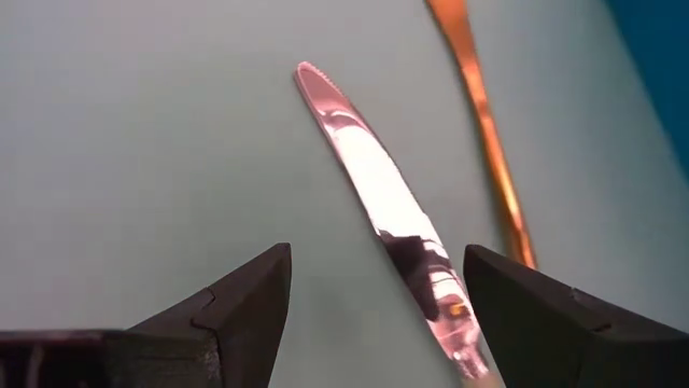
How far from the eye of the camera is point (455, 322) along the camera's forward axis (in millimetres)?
123

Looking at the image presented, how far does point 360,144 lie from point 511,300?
6.4cm

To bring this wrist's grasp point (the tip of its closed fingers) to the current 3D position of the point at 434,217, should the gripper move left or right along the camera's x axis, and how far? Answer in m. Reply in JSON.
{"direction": "right", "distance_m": 0.020}

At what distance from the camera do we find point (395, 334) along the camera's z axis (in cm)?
12.1

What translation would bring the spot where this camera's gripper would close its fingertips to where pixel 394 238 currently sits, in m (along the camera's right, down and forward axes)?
(0.006, -0.005, 0.010)

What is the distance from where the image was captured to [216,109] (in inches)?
4.27

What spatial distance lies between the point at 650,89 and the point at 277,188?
146mm

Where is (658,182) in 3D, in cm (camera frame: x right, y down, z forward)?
(12.4, -0.6, 13.8)

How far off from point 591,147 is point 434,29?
7.5cm

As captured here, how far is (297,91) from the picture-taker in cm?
11.3

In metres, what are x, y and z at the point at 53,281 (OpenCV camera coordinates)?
(-0.089, 0.025, 0.104)

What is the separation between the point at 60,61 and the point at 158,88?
0.028m

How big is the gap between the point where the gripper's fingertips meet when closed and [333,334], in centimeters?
3.1

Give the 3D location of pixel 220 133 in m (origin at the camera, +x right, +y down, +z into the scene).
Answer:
(-0.040, -0.020, 0.109)

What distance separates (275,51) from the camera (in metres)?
0.110

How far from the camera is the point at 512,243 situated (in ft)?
0.414

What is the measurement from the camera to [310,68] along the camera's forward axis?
0.112m

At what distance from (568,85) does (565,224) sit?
0.052m

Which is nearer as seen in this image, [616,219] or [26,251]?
[26,251]

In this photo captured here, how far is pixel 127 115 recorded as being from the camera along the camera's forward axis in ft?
0.344

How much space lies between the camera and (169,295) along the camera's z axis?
10.9 cm

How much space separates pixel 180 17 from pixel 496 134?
110 mm

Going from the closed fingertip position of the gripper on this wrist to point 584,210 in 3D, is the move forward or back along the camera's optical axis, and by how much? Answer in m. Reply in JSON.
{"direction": "forward", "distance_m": 0.023}

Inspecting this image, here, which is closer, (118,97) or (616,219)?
(118,97)
